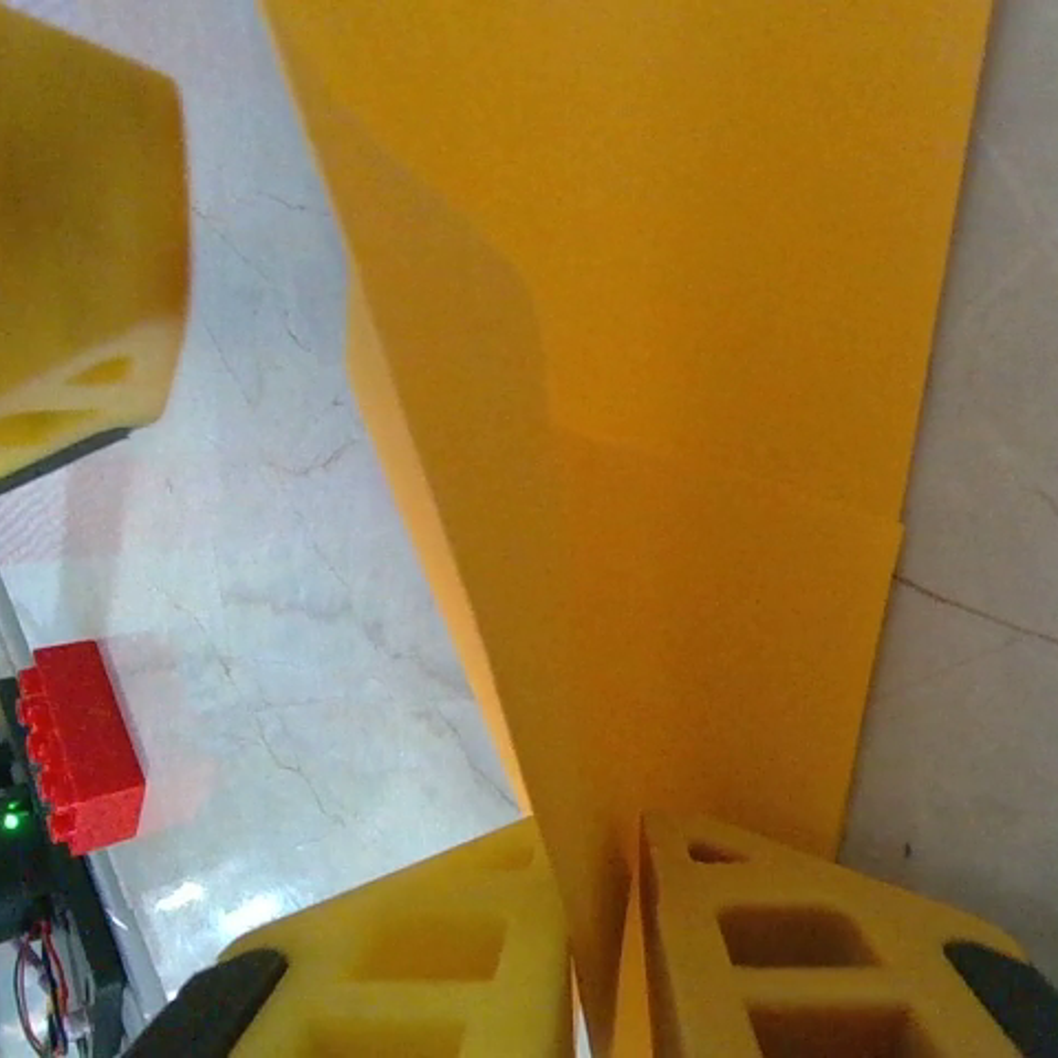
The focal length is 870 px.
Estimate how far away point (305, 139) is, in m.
0.151
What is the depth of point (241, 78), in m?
0.168
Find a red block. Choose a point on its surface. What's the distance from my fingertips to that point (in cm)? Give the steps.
Where the fingertips would meet: pixel (610, 859), depth ≈ 9.3 cm
Red block: pixel (80, 739), depth ≈ 27.7 cm
Ahead = object depth - fingertip depth = 27.7 - 9.3 = 18.4 cm
Right of the fingertips ≈ -16.8 cm
Down from the fingertips ≈ 3.2 cm
Straight-line distance = √(ahead² + right² + down²) = √(18.4² + (-16.8)² + 3.2²) = 25.1 cm
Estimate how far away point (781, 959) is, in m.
0.072
